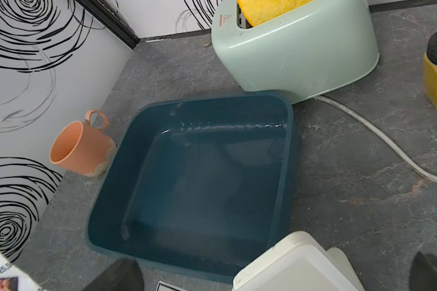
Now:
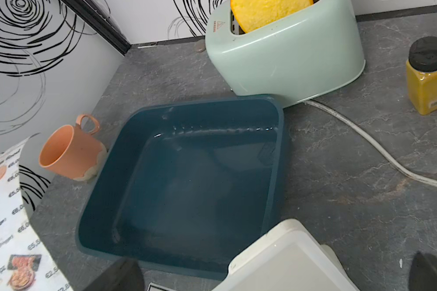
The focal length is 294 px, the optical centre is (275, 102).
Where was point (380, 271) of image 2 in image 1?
[394, 277]
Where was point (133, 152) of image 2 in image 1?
[142, 148]
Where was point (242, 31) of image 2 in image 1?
[249, 24]
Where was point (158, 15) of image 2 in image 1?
[165, 8]
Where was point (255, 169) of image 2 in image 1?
[264, 167]
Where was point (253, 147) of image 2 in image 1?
[262, 144]
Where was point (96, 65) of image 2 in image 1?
[105, 59]
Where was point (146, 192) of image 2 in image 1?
[155, 188]
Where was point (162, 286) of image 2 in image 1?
[171, 285]
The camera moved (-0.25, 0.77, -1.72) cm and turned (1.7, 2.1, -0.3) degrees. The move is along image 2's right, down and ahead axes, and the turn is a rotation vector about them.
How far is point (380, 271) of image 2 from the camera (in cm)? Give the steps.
In image 1: (394, 277)
Lens distortion: small, but non-square pixels can throw off triangulation
Estimated depth ≈ 34.9 cm
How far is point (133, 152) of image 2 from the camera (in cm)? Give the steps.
In image 1: (142, 148)
Lens distortion: small
Without the rotation = (142, 148) rotated by (-1.7, -2.1, 0.3) degrees = (128, 157)
Disparity in x = 128 − 133 = -5 px, too small to triangulate
Estimated depth ≈ 58.5 cm
